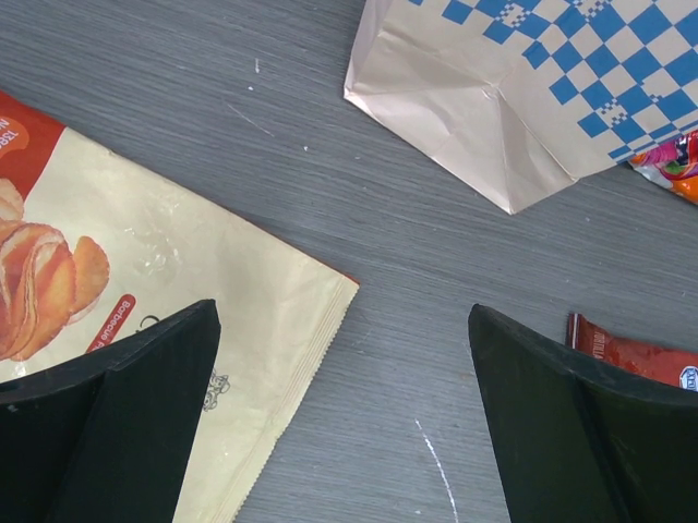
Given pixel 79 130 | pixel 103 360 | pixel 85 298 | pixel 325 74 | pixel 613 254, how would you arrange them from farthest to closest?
pixel 613 254, pixel 325 74, pixel 79 130, pixel 85 298, pixel 103 360

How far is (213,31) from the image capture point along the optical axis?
0.946ft

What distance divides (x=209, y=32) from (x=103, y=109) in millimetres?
88

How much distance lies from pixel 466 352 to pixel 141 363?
9.66 inches

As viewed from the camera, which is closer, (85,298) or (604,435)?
(604,435)

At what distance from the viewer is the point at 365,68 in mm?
265

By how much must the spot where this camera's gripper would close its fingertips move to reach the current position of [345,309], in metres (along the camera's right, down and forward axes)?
(0.000, 0.013, 0.126)

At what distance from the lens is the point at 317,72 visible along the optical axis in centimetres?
30.0

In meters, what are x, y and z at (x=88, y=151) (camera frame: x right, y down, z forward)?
(-0.151, -0.065, 0.246)

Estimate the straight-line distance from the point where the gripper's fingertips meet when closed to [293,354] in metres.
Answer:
0.13

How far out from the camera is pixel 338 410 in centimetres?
27.7

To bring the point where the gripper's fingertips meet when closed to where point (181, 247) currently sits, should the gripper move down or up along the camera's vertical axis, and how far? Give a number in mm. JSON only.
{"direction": "up", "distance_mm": 26}

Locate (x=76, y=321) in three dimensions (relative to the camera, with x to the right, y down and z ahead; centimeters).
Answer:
(-15.3, 3.3, 23.8)

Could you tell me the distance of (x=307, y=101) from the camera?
11.65 inches

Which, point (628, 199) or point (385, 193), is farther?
point (628, 199)

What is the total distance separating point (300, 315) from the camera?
0.880 ft

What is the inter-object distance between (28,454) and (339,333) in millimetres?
226

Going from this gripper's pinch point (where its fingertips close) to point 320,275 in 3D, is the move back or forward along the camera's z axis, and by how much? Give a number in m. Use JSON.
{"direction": "forward", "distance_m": 0.124}

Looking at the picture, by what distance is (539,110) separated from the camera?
233 mm

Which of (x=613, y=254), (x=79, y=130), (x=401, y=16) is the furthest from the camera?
(x=613, y=254)

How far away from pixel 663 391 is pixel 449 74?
0.703ft

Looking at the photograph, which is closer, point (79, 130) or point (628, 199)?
point (79, 130)

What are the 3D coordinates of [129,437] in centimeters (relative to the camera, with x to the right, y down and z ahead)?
(-4.6, 3.6, 8.8)

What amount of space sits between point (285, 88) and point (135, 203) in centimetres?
12.6

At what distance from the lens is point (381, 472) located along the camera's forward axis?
0.28m

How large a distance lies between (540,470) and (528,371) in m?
0.02

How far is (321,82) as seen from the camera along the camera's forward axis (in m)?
0.30
